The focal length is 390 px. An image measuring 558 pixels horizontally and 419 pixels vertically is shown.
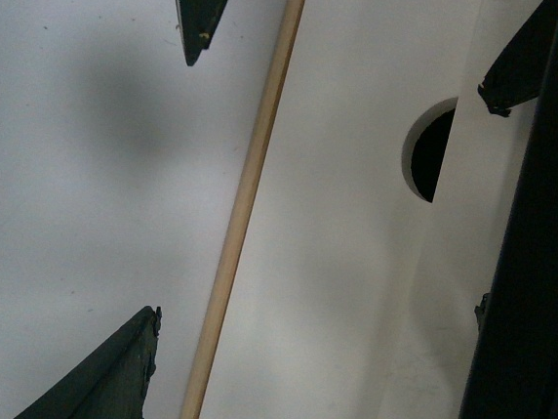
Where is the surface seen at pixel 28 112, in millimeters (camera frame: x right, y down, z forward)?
(-105, -41, 160)

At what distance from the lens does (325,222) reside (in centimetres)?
17.2

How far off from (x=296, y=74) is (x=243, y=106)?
3.5 cm

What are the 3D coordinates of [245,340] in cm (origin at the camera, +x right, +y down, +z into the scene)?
(-1.7, 6.7, 19.5)

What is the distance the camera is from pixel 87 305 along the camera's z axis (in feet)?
0.590

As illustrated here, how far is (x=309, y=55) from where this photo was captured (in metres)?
0.200

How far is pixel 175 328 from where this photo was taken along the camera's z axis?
20.9 centimetres

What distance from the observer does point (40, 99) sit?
162 mm

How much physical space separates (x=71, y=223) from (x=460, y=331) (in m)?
0.161

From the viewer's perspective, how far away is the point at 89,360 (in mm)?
77

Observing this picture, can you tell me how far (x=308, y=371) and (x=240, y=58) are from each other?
0.536 feet

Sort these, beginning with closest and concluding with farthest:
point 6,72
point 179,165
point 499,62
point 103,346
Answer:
point 103,346 < point 499,62 < point 6,72 < point 179,165

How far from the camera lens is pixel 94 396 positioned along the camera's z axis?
7.0cm

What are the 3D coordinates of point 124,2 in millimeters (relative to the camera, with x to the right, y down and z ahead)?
(-70, -94, 176)

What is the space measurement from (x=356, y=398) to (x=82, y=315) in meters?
0.129

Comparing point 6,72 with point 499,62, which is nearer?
point 499,62

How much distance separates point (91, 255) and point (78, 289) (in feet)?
0.055

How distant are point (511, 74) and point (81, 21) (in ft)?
0.548

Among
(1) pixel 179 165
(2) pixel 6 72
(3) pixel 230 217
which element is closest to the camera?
(2) pixel 6 72

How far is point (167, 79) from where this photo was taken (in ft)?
0.626

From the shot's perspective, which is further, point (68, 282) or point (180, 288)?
point (180, 288)

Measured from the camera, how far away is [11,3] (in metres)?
0.153

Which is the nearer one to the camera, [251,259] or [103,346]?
[103,346]
